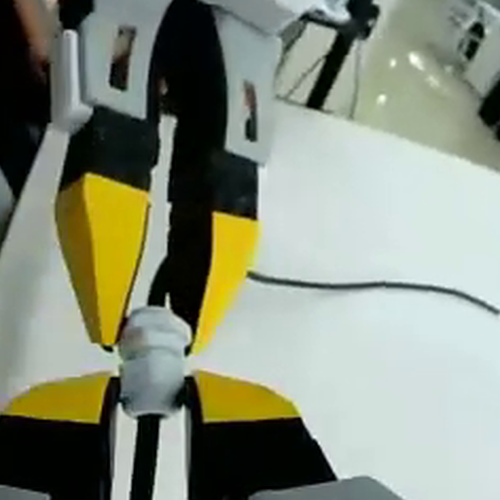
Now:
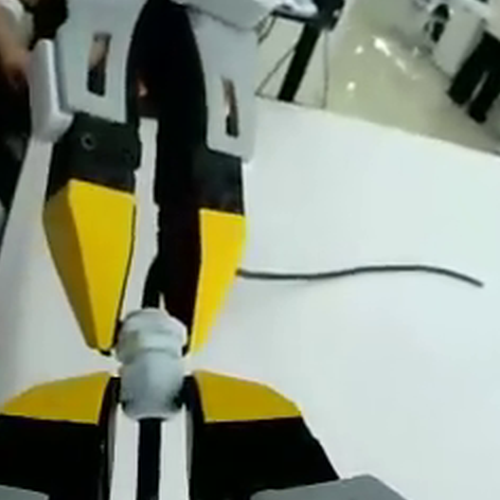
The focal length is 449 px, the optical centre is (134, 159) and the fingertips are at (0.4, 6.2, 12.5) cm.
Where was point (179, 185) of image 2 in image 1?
[192, 186]
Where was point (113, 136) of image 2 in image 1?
[132, 132]
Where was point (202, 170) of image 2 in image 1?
[217, 172]
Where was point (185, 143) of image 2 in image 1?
[201, 143]
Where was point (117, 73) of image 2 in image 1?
[140, 68]
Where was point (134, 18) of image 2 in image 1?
[160, 14]
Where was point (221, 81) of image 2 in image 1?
[242, 84]
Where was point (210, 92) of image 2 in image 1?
[231, 94]
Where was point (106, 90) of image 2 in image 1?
[128, 84]
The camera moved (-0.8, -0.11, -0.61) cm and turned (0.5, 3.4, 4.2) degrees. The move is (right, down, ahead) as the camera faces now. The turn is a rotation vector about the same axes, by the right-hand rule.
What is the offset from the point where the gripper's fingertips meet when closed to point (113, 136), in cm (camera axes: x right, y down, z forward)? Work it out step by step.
Same point in image 1: (132, 132)
Lens distortion: small
Without the rotation = (132, 132) rotated by (-0.5, -3.4, -4.2) degrees = (104, 137)
Parallax in x = 104 − 113 = -9 px, too small to triangulate
Estimated depth ≈ 14.1 cm
Right of the camera = (x − centre x) × depth ÷ focal length = (113 − 134) × 14.1 ÷ 449 = -0.7 cm
Down from the camera = (y − centre y) × depth ÷ focal length = (136 − 159) × 14.1 ÷ 449 = -0.7 cm
Offset = (right, down, depth) − fingertips = (-0.7, -0.7, 14.1) − (0.4, 6.2, 12.5) = (-1.1, -6.9, 1.6) cm
Between the fingers? no
